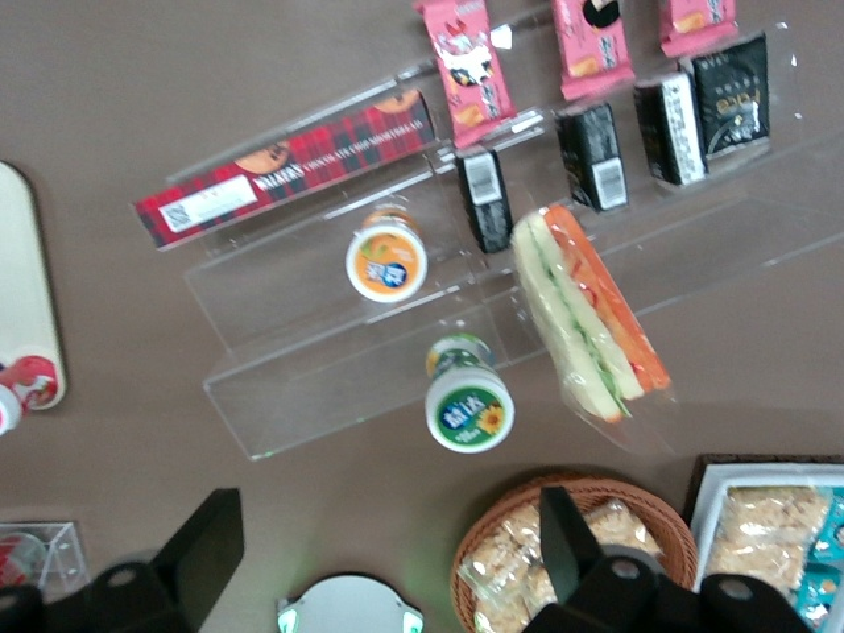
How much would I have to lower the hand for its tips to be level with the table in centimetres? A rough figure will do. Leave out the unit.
38

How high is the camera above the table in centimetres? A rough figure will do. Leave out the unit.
51

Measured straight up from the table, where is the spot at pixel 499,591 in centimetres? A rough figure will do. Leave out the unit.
7

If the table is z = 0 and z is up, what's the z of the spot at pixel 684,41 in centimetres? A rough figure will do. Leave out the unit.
6

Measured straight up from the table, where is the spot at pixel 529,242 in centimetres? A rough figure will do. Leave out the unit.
17

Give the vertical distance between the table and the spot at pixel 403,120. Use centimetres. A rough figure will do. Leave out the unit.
11

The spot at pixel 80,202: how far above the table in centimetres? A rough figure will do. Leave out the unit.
0

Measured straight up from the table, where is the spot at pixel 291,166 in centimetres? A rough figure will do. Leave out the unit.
11

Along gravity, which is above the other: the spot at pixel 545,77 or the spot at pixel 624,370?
spot at pixel 624,370

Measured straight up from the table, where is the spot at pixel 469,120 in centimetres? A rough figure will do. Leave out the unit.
6

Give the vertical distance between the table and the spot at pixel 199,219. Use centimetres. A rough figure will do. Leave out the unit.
11

